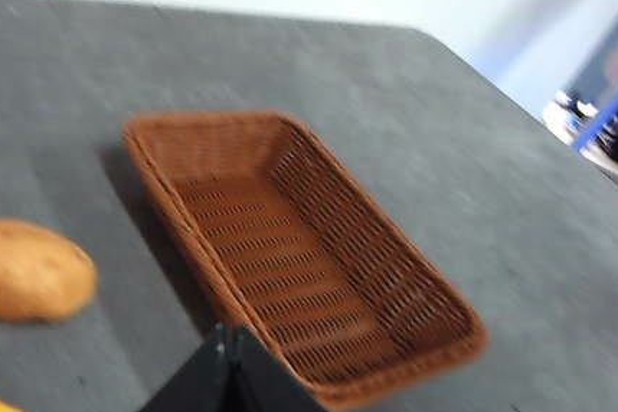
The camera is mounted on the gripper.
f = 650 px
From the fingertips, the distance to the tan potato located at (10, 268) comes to 0.294 meters.
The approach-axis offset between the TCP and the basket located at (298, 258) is 0.395 meters.
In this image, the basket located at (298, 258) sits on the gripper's right.
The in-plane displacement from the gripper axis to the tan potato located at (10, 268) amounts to 0.133 meters left and 0.096 meters down.
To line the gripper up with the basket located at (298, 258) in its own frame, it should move 0.058 meters right and 0.158 meters down.
